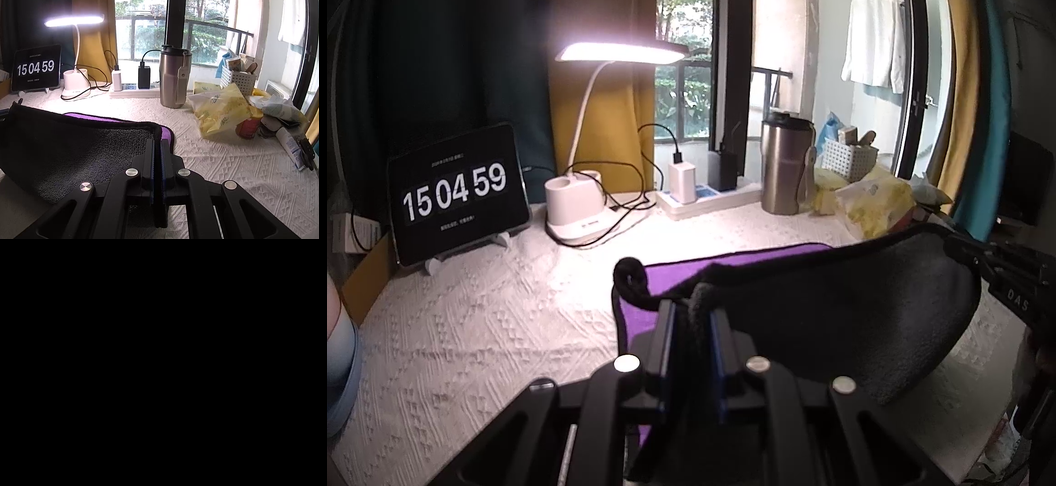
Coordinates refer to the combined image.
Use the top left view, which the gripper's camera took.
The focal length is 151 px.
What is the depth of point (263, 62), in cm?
174.8
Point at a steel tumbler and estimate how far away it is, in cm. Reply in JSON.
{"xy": [174, 76], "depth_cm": 38.1}
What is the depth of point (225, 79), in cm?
44.3
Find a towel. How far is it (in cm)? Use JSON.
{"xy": [73, 143], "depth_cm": 15.4}
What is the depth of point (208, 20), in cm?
216.2
